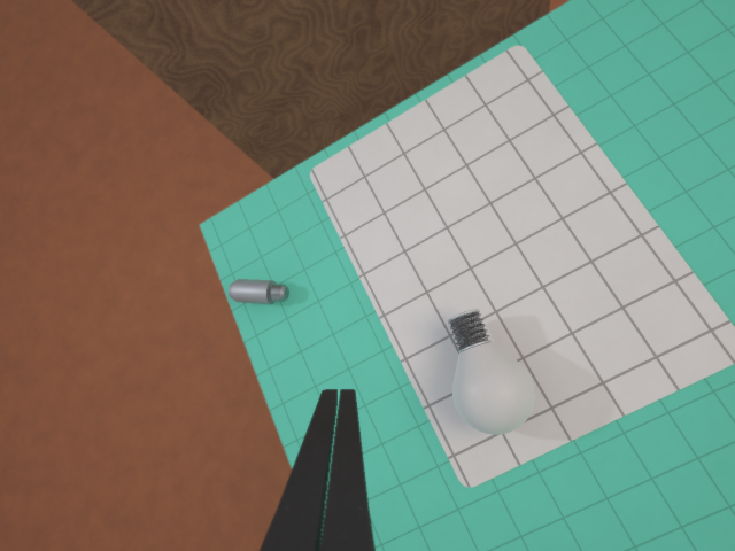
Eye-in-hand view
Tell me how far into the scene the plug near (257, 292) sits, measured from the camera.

43 centimetres

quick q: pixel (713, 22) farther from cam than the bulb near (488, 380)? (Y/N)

Y

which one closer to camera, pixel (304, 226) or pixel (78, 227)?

Pixel (304, 226)

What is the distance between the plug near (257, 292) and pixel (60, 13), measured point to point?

217 centimetres

